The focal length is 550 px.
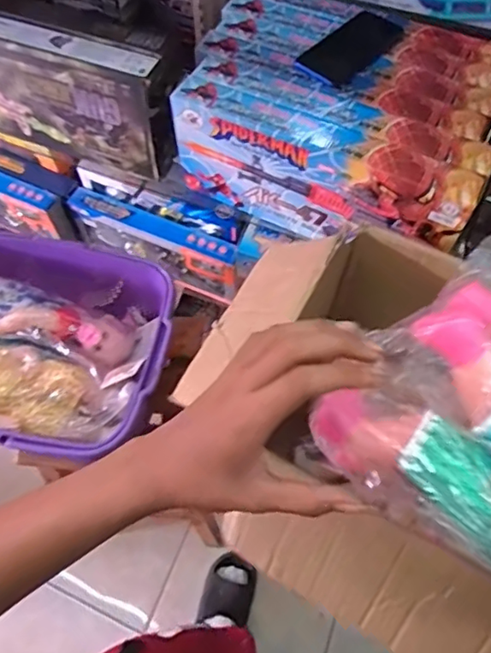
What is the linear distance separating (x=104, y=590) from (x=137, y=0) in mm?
1329

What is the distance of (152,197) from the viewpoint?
981mm

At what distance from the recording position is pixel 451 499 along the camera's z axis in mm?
376

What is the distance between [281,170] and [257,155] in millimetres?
39

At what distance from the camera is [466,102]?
2.241 feet

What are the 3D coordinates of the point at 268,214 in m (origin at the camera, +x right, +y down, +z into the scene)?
(0.034, -0.175, 0.830)

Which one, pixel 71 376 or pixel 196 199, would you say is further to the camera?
pixel 196 199

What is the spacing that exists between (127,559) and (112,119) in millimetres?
1096

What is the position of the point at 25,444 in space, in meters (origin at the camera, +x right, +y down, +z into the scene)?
(-0.276, 0.143, 0.715)

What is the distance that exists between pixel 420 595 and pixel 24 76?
812 millimetres

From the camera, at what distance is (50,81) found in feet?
2.507

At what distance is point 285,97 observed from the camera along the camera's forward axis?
69.0cm

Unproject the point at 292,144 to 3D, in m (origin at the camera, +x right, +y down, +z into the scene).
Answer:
(0.059, -0.231, 0.672)

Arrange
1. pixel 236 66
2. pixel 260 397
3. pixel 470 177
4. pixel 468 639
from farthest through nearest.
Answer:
1. pixel 236 66
2. pixel 470 177
3. pixel 468 639
4. pixel 260 397

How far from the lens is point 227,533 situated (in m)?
0.617

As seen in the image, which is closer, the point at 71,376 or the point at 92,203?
the point at 71,376

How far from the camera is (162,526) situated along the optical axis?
1454 mm

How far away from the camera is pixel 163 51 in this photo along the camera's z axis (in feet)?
2.322

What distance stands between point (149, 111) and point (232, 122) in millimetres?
139

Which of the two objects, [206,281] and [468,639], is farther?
[206,281]

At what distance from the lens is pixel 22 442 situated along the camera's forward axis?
714 millimetres

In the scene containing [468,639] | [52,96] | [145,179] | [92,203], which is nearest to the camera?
[468,639]

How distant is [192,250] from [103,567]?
0.870 metres
